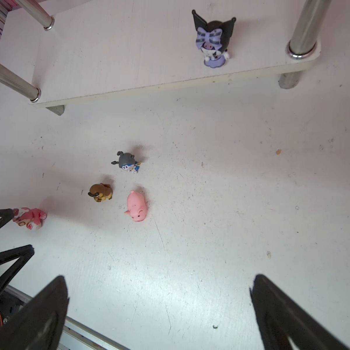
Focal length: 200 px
**find the forward offset of the pink bear at (x=30, y=217) from the fingertips along the approach axis
A) 5.4 centimetres B) 56.0 centimetres C) 11.8 centimetres D) 25.7 centimetres**
D

**Does the pink bear at (x=30, y=217) lie left or right of the jaws?
A) right B) left**
B

